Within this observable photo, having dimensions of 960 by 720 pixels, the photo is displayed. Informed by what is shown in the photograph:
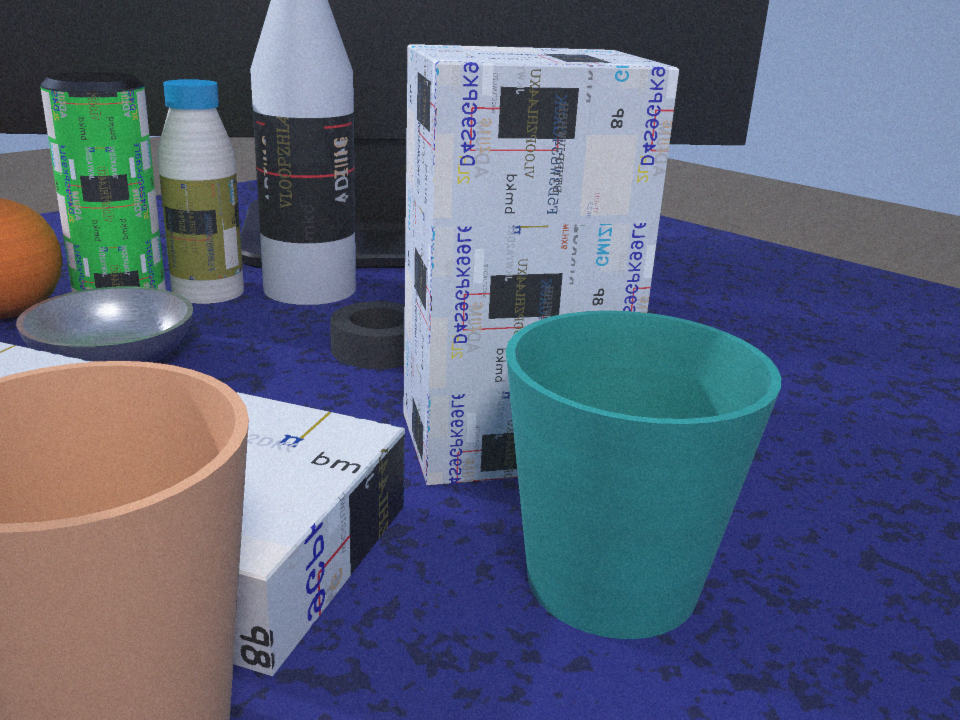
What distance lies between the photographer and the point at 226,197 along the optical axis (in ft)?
1.754

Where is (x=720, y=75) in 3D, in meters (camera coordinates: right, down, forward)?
(0.188, -0.222, 0.691)

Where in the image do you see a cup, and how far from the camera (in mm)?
[628,477], 256 mm

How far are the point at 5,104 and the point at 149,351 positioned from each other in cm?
30.2

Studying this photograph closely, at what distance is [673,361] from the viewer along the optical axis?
0.321 meters

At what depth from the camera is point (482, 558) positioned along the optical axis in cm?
32.8

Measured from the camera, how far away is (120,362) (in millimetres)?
234

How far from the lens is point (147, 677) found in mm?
195

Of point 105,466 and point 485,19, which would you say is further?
point 485,19

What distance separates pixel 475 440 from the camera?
1.206ft

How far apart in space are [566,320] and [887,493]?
176 mm

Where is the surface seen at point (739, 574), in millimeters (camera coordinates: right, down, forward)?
(96, 79, 327)

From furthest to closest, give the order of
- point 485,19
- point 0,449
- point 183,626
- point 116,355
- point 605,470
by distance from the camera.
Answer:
point 485,19
point 116,355
point 605,470
point 0,449
point 183,626

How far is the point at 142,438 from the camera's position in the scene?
23.8cm

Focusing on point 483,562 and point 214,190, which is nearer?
point 483,562

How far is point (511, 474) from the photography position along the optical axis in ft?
1.242

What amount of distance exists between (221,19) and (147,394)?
466 mm

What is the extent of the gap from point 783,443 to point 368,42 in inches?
16.30

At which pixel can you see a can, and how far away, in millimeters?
(104, 179), 488 millimeters
